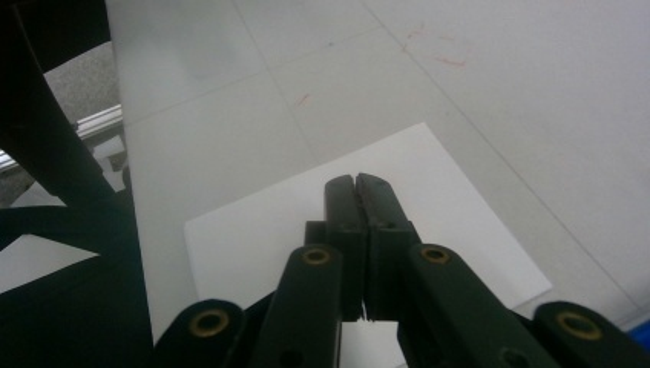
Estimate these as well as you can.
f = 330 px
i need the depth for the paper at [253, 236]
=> 0.174 metres
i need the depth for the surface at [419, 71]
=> 0.220 metres
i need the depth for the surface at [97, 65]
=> 1.159 metres
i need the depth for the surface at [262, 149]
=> 0.202 metres
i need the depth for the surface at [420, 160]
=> 0.185 metres
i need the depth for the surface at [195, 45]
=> 0.258 metres
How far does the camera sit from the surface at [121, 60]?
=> 0.258 metres
